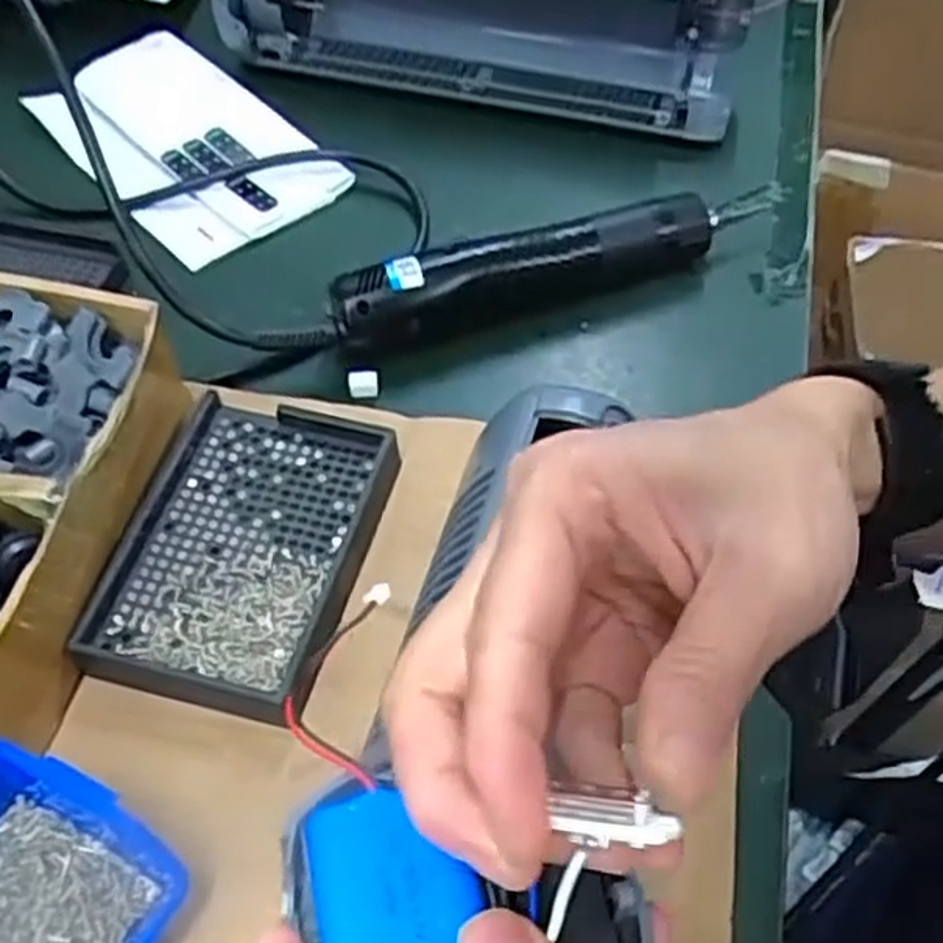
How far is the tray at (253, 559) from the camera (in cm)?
42.2
